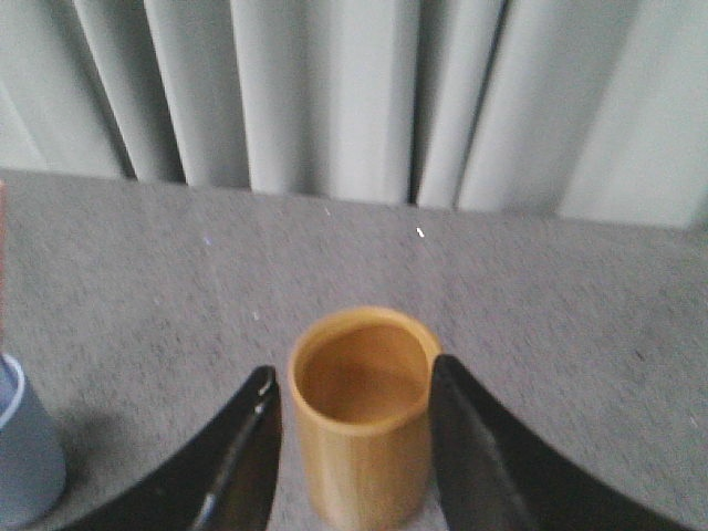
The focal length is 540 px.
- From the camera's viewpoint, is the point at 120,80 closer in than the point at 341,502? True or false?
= false
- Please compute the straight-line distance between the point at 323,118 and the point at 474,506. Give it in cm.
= 55.8
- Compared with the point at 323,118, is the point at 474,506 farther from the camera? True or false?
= false
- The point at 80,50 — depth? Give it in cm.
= 58.6
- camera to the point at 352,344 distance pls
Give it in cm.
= 31.4
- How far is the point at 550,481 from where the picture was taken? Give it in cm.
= 7.0
